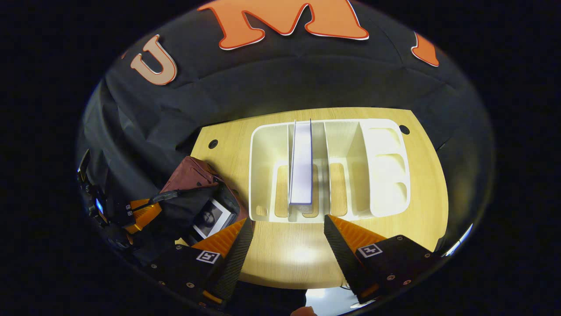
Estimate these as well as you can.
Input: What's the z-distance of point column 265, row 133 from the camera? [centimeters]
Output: Approximately 33.1 cm
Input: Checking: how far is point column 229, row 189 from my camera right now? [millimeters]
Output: Approximately 388 mm
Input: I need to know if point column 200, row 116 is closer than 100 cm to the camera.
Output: Yes
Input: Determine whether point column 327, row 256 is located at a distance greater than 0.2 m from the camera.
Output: Yes
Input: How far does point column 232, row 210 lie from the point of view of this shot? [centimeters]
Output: Approximately 39.9 cm
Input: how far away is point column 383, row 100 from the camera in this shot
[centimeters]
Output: Approximately 40.5 cm
